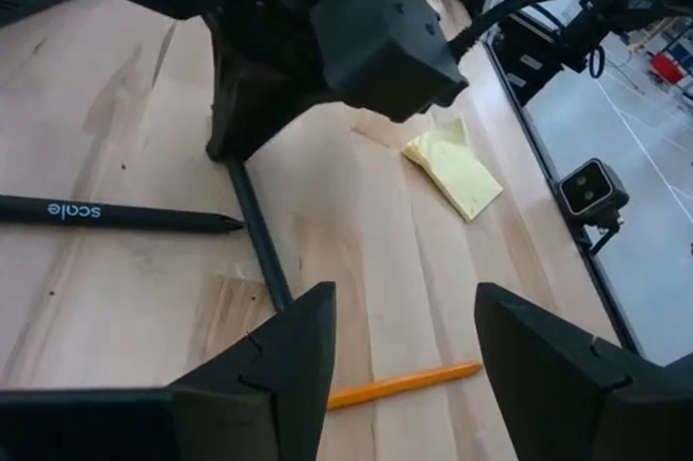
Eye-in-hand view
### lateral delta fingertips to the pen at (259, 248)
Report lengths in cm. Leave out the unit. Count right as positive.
-6.7

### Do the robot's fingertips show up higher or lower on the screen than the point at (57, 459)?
higher

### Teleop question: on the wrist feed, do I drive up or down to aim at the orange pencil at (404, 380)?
down

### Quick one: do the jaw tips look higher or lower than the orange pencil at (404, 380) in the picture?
higher

